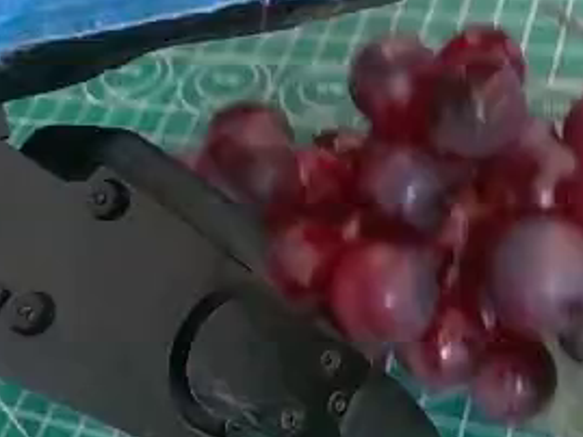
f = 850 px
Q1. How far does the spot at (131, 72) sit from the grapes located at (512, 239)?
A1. 16.3 centimetres

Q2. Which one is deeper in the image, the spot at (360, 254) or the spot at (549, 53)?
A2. the spot at (549, 53)

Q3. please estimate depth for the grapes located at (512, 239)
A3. 12.9 centimetres

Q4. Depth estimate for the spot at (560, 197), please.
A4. 13.1 centimetres

